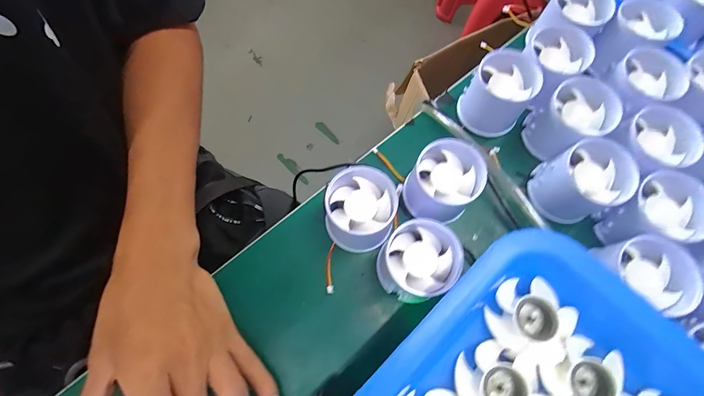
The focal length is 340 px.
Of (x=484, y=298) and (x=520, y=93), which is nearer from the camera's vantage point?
(x=484, y=298)

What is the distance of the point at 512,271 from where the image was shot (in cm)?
19.5

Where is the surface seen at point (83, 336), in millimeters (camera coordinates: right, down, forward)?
(-285, 147, 361)

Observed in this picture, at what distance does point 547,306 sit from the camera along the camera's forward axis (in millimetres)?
187

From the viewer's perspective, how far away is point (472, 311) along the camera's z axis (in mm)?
200

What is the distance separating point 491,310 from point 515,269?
0.093 feet

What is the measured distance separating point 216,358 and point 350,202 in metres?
0.139

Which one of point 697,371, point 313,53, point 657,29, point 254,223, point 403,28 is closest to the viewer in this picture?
point 697,371

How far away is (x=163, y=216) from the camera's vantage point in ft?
0.860

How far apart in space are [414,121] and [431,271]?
0.151 m

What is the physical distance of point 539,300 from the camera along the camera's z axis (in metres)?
0.188

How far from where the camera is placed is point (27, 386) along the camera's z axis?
0.366 meters

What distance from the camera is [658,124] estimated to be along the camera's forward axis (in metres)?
0.270

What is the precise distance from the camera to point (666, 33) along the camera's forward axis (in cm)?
29.3

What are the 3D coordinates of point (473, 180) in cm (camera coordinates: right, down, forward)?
(9.3, -1.3, 26.1)

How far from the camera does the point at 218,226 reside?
41.6 centimetres

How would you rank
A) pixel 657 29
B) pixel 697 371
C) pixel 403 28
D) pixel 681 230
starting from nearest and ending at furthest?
pixel 697 371 → pixel 681 230 → pixel 657 29 → pixel 403 28

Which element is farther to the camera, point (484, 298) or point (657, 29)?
point (657, 29)

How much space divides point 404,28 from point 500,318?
5.360 feet

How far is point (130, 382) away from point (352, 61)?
1808 mm

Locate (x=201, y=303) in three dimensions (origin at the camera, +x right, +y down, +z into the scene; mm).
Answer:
(-108, 76, 244)

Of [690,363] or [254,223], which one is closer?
[690,363]

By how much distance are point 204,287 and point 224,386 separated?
0.238 feet
